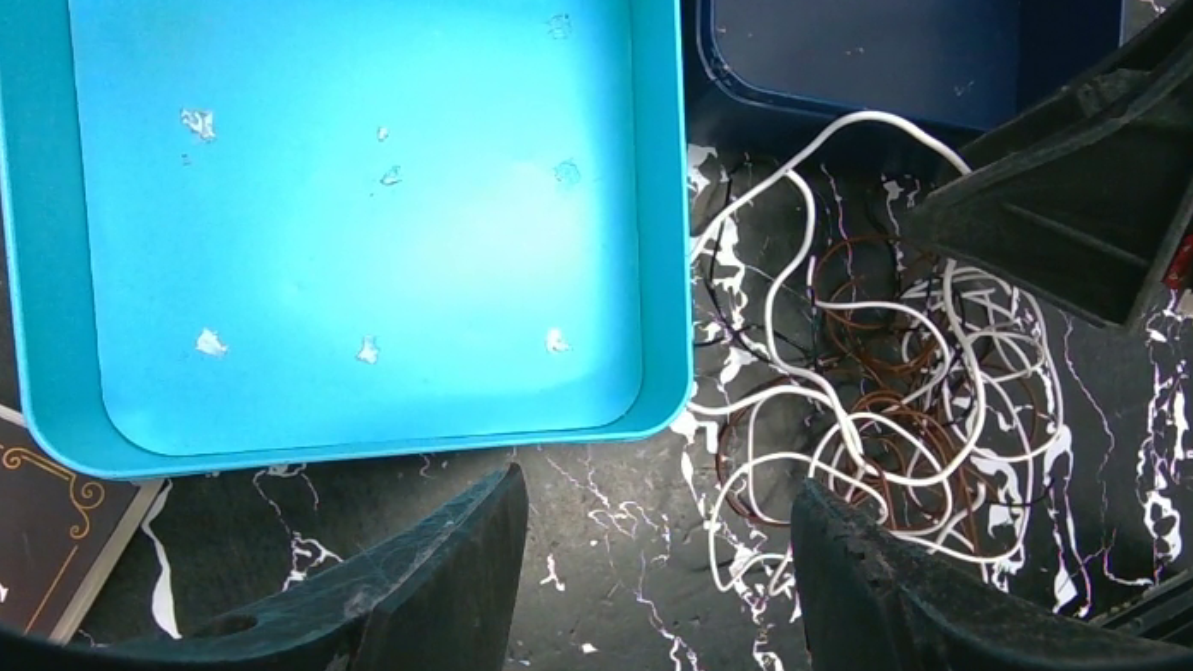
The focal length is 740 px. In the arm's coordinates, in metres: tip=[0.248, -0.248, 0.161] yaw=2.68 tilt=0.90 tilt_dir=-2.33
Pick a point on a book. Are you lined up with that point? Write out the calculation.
Book: at (45, 521)
Where the gripper would land if lowered vertically: (555, 445)
Error right in the image ≈ -0.149 m
Error up in the image ≈ -0.022 m
Image right, in the arm's axes = (cos(yaw), sin(yaw)) = (cos(2.68), sin(2.68)) = (-0.895, 0.445)
Image up, in the arm's axes = (-sin(yaw), cos(yaw)) = (-0.445, -0.895)
Move = error right × image right + error up × image up = -0.149 × (-0.895, 0.445) + (-0.022) × (-0.445, -0.895) = (0.143, -0.047) m
New position = tip + move = (0.248, -0.248) + (0.143, -0.047) = (0.391, -0.295) m
Length of the move = √(0.143² + (-0.047)²) = 0.151 m
Lined up (within 0.02 m)? 0.151 ≥ 0.02, so no
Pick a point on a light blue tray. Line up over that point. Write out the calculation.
Light blue tray: at (348, 190)
Where the gripper would land if lowered vertically: (555, 445)
Error right in the image ≈ -0.063 m
Error up in the image ≈ 0.087 m
Image right, in the arm's axes = (cos(yaw), sin(yaw)) = (cos(2.68), sin(2.68)) = (-0.895, 0.445)
Image up, in the arm's axes = (-sin(yaw), cos(yaw)) = (-0.445, -0.895)
Move = error right × image right + error up × image up = -0.063 × (-0.895, 0.445) + 0.087 × (-0.445, -0.895) = (0.018, -0.106) m
New position = tip + move = (0.248, -0.248) + (0.018, -0.106) = (0.266, -0.354) m
Length of the move = √(0.018² + (-0.106)²) = 0.108 m
Lined up before the move (within 0.02 m)? 0.108 ≥ 0.02, so no
